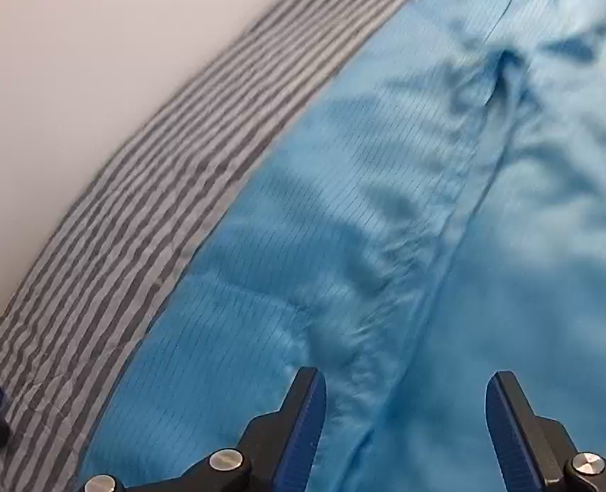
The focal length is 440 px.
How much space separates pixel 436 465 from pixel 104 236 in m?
0.332

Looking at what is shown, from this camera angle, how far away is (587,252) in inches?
7.56

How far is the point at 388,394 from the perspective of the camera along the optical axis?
0.193 meters

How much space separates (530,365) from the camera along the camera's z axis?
0.174m

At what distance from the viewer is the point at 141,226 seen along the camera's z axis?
1.168 ft

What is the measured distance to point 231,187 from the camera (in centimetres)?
33.9

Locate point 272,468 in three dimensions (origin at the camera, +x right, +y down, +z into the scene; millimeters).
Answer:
(-8, 42, 77)

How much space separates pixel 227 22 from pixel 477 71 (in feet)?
1.291

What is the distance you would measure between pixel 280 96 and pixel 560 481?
0.384 meters

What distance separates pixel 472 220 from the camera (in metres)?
0.232

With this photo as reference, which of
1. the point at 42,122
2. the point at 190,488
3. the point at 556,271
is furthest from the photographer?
the point at 42,122

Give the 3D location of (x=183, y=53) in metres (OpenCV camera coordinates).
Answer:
(-0.165, -0.245, 0.516)

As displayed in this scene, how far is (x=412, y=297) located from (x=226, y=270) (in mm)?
115

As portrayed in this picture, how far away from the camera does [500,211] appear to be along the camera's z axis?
22.7cm

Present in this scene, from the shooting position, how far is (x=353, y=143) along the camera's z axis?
29.7 cm

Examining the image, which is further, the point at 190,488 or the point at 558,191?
the point at 558,191

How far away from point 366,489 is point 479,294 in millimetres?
111

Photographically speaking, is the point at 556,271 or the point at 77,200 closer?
the point at 556,271

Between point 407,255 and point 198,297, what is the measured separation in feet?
0.424

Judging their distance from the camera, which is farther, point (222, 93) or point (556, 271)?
point (222, 93)

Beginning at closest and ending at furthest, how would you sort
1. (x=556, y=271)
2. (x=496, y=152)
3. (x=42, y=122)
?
1. (x=556, y=271)
2. (x=496, y=152)
3. (x=42, y=122)

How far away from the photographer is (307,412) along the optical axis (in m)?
0.098

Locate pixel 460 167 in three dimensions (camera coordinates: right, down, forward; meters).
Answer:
(0.096, -0.049, 0.254)
